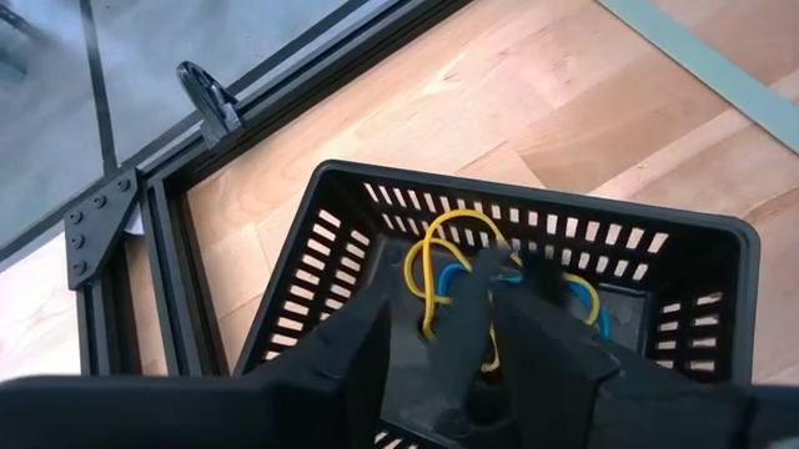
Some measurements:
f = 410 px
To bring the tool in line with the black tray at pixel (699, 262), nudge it right.
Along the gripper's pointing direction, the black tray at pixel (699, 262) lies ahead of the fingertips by 2.2 centimetres.
